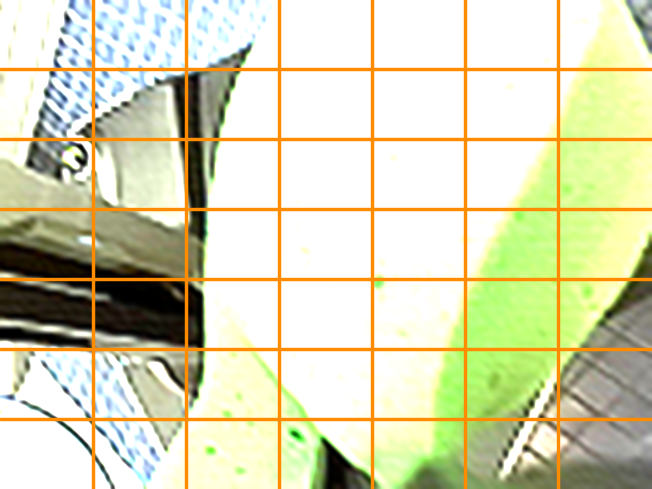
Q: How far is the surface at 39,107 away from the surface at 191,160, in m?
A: 0.820 metres.
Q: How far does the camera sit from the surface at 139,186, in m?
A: 0.561 metres.
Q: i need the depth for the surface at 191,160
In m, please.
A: 0.554 metres.
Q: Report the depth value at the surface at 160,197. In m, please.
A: 0.544 metres.
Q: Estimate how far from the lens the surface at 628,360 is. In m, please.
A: 0.627 metres.
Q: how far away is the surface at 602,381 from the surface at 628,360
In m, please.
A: 0.044 metres.
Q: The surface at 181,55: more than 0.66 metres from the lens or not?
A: Yes.
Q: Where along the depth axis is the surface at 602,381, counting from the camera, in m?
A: 0.646 metres.
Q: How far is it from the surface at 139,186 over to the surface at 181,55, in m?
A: 0.433 metres.
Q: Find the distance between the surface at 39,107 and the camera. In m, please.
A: 1.102 metres.
